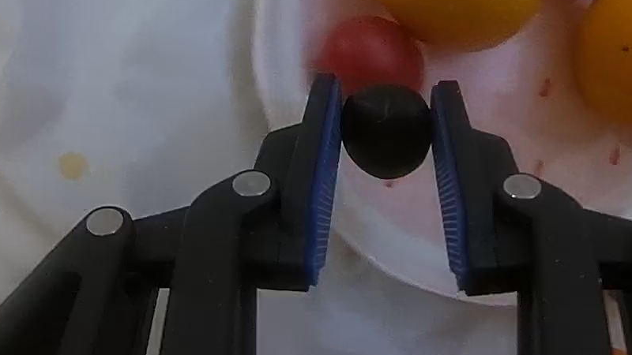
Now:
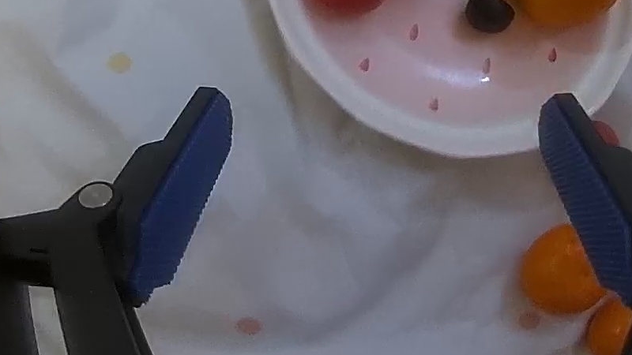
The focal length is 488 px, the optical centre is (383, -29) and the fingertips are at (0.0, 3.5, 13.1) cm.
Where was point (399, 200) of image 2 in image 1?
[414, 333]
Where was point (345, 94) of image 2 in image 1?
[357, 227]
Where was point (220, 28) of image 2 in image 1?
[200, 122]
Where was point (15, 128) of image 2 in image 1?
out of view
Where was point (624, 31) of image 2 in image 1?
out of view
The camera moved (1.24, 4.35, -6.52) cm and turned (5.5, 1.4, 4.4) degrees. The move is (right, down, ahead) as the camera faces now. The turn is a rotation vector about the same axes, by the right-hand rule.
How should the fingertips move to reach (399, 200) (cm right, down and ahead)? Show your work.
Same point in image 1: (414, 333)
Lens distortion: too large to triangulate
Depth ≈ 19.7 cm
Right of the camera ≈ 0.7 cm
Down from the camera ≈ 10.1 cm
Offset = (right, down, depth) - fingertips = (0.7, 10.1, 19.7) - (0.0, 3.5, 13.1) = (0.7, 6.6, 6.6) cm
Between the fingers? no
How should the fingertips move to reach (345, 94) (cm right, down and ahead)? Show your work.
Same point in image 1: (357, 227)
Lens distortion: too large to triangulate
Depth ≈ 19.4 cm
Right of the camera = (x - centre x) · depth / focal length = (345 - 383) · 19.4 / 488 = -1.5 cm
Down from the camera = (y - centre y) · depth / focal length = (94 - (-29)) · 19.4 / 488 = 4.9 cm
Offset = (right, down, depth) - fingertips = (-1.5, 4.9, 19.4) - (0.0, 3.5, 13.1) = (-1.5, 1.4, 6.3) cm
Between the fingers? no
